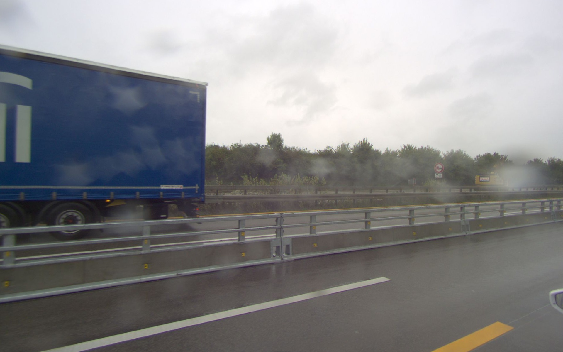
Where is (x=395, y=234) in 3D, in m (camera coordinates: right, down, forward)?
(2.70, 1.31, 6.95)

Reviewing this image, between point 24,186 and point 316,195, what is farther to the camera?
point 316,195

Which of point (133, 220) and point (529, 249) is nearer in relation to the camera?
point (133, 220)

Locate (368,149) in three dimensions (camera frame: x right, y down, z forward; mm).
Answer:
(15053, -4896, 51179)

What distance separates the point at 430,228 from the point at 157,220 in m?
6.84

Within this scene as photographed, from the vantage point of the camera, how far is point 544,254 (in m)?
11.6

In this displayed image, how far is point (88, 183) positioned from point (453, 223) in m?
9.31

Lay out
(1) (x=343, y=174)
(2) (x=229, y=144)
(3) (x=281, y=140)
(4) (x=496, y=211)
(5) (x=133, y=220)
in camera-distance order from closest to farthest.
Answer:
(5) (x=133, y=220), (2) (x=229, y=144), (4) (x=496, y=211), (3) (x=281, y=140), (1) (x=343, y=174)

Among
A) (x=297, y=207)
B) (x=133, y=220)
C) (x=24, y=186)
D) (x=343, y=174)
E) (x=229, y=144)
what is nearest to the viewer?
(x=133, y=220)

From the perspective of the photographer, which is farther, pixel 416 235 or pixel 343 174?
pixel 343 174

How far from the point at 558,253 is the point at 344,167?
36077 millimetres

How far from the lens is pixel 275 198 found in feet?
44.4

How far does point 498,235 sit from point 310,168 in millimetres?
35794

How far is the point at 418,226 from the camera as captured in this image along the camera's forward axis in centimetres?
725

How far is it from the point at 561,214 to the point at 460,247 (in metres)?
6.51

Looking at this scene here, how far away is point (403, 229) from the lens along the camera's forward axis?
7.16 metres

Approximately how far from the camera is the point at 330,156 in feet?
158

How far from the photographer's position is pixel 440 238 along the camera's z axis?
25.8 ft

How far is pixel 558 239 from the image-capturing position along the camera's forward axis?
449 inches

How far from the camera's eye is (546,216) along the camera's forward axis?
1091 cm

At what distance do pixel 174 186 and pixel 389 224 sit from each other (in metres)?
5.63

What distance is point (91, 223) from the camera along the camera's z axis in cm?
382

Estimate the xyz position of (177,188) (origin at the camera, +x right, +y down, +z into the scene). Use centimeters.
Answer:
(-284, 27, 770)
